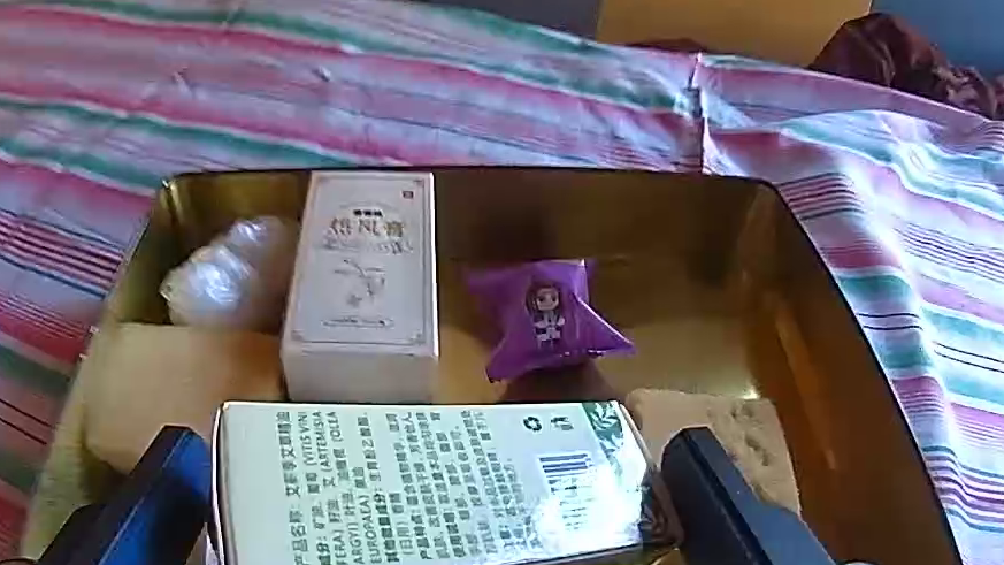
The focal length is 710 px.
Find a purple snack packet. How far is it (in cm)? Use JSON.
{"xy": [542, 311], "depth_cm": 25.5}
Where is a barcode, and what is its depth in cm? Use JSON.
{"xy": [567, 472], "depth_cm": 10.4}
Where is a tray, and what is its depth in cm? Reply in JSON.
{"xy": [709, 274], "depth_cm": 31.3}
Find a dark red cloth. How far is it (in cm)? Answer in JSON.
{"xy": [881, 51], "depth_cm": 58.5}
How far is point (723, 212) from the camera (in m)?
0.299
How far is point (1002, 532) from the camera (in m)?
0.209
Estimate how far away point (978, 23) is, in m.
0.739
